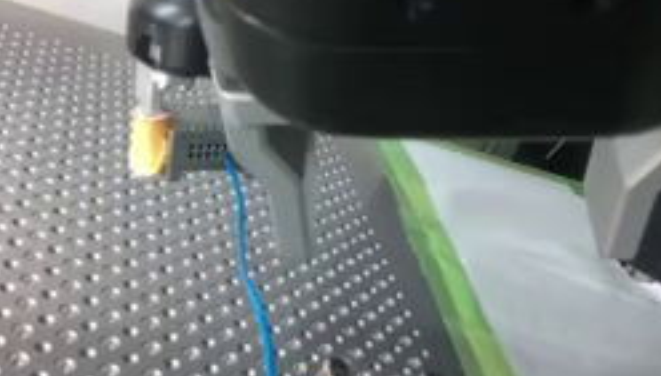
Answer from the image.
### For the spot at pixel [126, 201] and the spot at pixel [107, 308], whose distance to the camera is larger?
spot at pixel [126, 201]

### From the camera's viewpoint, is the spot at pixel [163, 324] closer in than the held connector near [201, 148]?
No

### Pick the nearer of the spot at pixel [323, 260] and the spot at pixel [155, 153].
spot at pixel [155, 153]

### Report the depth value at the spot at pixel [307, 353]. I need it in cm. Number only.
45.8

